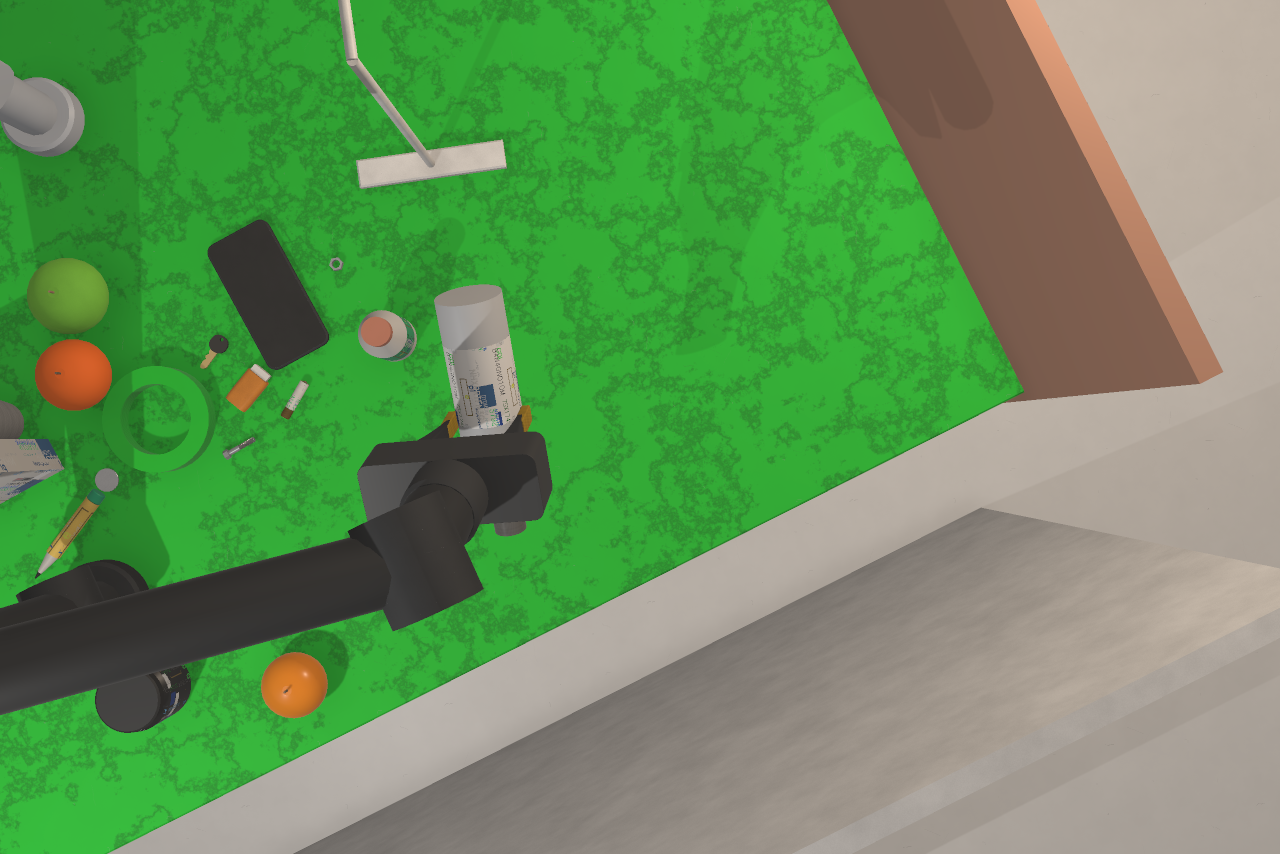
What's the camera's distance to the marker near (71, 529) (m)? Round it.
=> 1.5 m.
If I drew a straight line from the marker near (71, 529) to the bottle near (480, 365), how long would it be (m)? Round it.
=> 0.6 m.
With the bottle near (480, 365) as zero, what's the depth of the jar near (143, 700) (m)? Round it.
=> 0.2 m.
